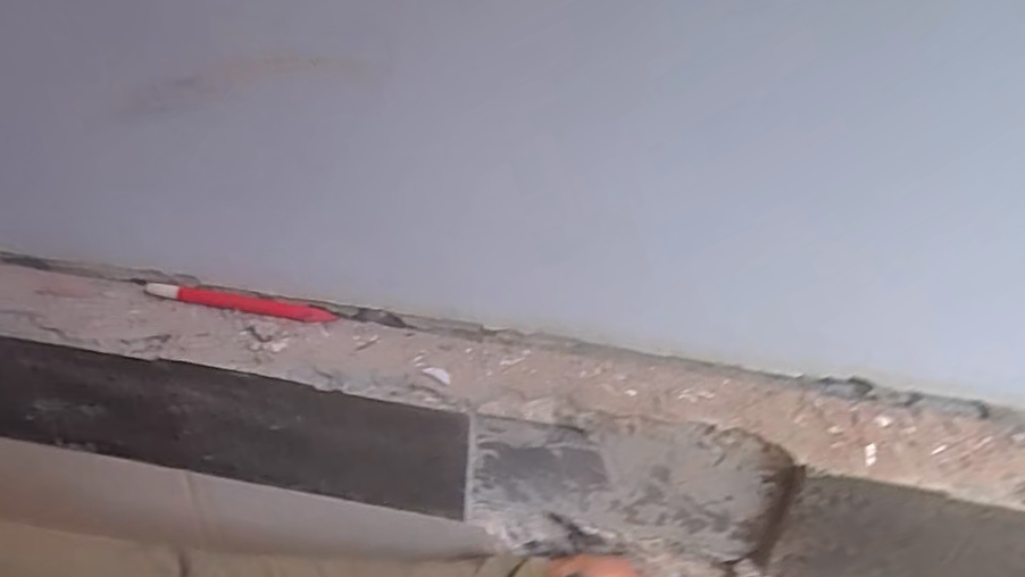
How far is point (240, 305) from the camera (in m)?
0.468
